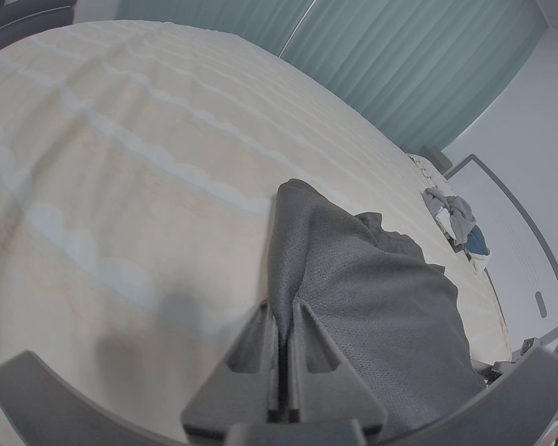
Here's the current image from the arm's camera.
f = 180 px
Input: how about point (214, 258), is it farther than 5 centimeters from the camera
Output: Yes
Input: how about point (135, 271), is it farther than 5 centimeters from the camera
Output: Yes
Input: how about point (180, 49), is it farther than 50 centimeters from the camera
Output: No
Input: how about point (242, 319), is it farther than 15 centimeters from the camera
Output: No
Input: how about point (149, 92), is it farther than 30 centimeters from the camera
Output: No
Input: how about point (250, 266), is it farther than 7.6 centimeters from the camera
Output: Yes
